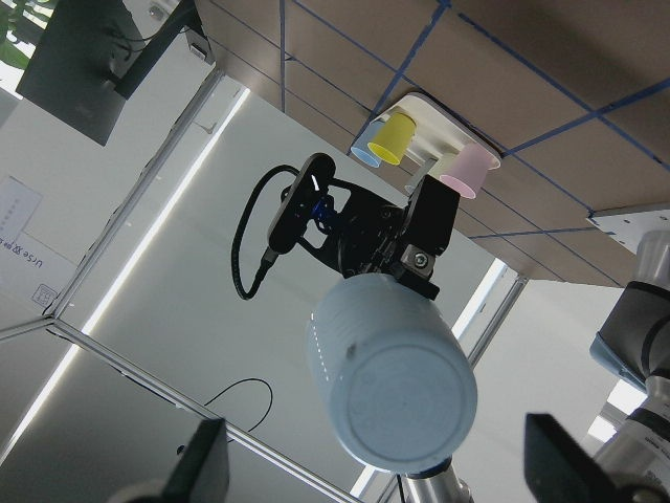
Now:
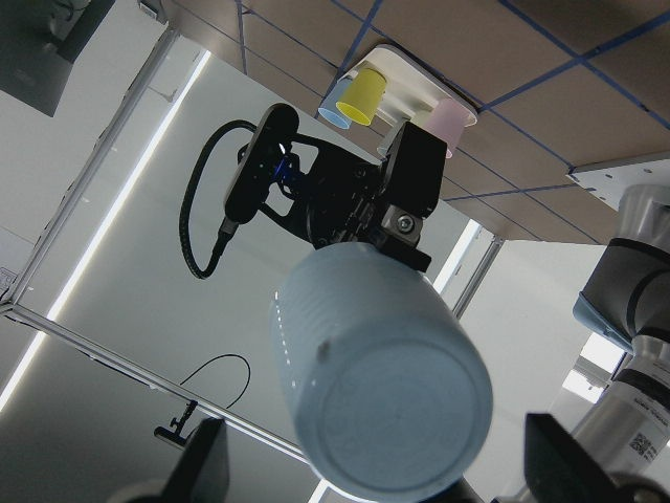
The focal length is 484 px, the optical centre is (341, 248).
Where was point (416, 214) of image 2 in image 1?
[430, 252]
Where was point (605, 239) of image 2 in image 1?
[625, 282]
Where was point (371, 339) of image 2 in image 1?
[389, 341]
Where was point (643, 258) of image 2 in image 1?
[658, 301]
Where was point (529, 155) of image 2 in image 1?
[550, 198]
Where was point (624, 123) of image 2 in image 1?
[639, 172]
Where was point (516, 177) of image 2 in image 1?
[539, 218]
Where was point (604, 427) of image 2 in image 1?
[615, 463]
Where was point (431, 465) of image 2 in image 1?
[432, 443]
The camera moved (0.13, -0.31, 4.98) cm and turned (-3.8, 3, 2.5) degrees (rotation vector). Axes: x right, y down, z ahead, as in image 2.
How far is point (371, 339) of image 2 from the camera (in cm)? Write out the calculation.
Same point in image 1: (389, 341)
Lens distortion: small
With the camera's turn undone = (389, 341) rotated by (3.8, -3, -2.5) degrees = (366, 306)
Shift in y = 306 − 339 = -33 px
Pixels from centre = 306 − 248 = 58 px
Depth = (focal length × move down − pixels from centre × move ahead) / shift = (484 × (-0.31) − 58 × 4.98) / (-33) = (-150.04 − 288.84) / (-33) = -438.88 / (-33) = 13.3 cm
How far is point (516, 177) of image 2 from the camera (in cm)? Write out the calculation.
Same point in image 1: (539, 218)
Lens distortion: small
With the camera's turn undone = (539, 218) rotated by (3.8, -3, -2.5) degrees = (509, 179)
Shift in x = 509 − 516 = -7 px, too small to triangulate
Estimated depth ≈ 103.5 cm
